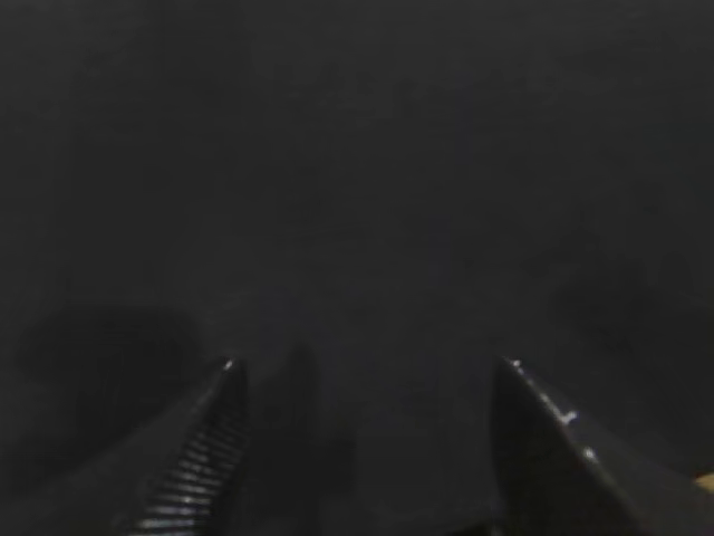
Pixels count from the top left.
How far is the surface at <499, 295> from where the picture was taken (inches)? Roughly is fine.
11 in, roughly.

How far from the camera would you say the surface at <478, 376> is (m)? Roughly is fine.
Somewhere near 0.27 m.

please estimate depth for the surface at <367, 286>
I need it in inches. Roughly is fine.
Around 11 in.

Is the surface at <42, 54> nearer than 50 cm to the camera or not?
yes

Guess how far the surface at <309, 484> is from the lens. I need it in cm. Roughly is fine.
Roughly 24 cm.

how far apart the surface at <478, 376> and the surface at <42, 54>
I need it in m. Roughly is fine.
They're about 0.32 m apart.

